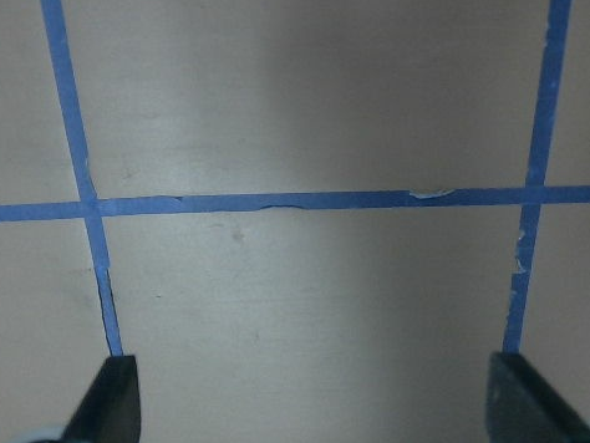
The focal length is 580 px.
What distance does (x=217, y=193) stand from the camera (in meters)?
0.315

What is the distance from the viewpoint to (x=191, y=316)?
34.5 centimetres

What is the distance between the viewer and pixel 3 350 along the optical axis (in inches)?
14.08

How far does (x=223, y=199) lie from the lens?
12.43 inches

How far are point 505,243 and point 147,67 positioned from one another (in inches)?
8.34

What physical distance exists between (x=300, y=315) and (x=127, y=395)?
0.710 feet

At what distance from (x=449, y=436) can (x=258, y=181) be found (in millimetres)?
208

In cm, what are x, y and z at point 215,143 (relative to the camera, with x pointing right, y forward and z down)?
(-4.1, 30.4, -4.1)

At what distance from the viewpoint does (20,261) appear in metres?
0.333

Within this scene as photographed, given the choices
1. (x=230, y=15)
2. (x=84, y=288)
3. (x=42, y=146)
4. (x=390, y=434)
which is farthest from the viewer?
(x=390, y=434)

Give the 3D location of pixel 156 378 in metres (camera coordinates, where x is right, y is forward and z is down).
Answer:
(-0.087, 0.363, 0.099)

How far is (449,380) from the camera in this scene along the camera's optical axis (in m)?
0.359

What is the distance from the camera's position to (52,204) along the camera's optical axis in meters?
0.319

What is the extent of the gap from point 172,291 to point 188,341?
35mm

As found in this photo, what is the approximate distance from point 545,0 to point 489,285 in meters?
0.150

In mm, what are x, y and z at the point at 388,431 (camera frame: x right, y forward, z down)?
(60, 375, 134)

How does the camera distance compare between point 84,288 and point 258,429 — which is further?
point 258,429

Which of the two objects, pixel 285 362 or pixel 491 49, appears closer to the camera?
pixel 491 49

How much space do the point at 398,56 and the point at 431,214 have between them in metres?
0.086

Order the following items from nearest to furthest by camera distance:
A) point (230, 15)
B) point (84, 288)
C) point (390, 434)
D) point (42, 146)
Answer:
point (230, 15)
point (42, 146)
point (84, 288)
point (390, 434)

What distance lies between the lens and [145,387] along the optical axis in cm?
36.6

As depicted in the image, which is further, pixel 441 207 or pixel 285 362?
pixel 285 362

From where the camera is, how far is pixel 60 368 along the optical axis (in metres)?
0.362
